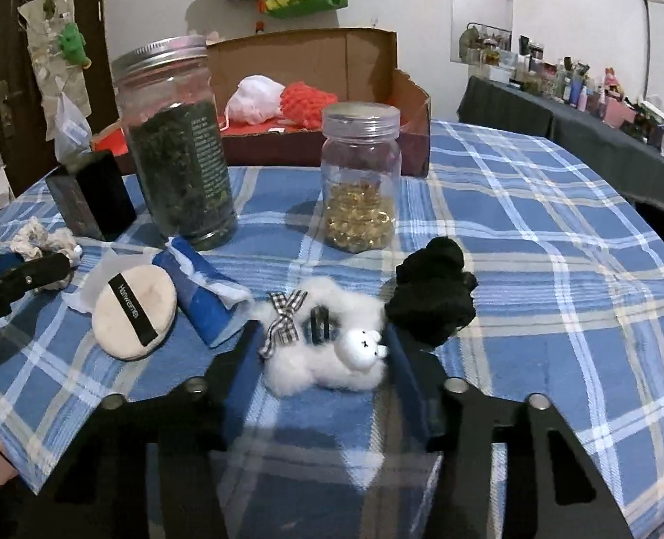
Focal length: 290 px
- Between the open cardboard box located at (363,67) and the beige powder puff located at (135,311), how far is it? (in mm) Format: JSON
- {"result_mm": 449}
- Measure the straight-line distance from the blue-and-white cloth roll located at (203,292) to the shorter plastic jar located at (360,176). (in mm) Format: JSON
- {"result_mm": 94}
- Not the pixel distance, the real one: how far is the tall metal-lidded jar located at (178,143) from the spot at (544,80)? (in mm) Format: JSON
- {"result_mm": 1287}
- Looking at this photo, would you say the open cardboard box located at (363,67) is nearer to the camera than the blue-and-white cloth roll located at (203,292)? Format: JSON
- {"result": false}
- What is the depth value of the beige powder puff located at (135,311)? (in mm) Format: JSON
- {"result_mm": 119}
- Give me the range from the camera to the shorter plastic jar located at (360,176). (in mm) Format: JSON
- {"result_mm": 142}
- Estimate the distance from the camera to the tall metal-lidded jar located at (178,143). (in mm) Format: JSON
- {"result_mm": 127}
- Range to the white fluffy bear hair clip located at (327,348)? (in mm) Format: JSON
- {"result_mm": 107}
